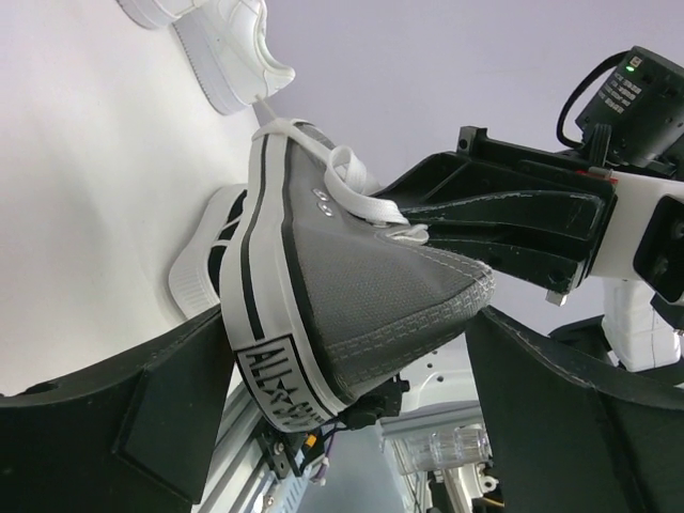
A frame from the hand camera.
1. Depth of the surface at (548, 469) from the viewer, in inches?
3
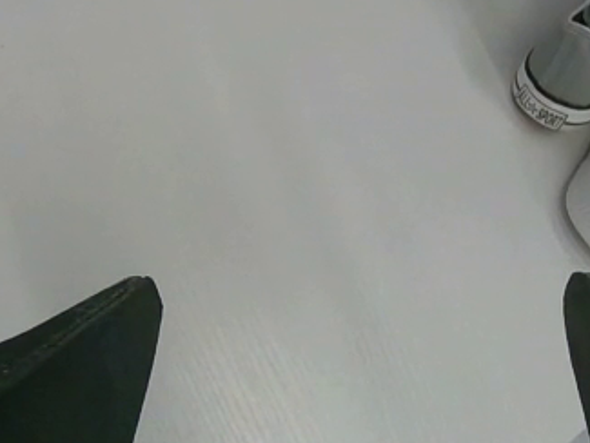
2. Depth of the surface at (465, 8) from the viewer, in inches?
20
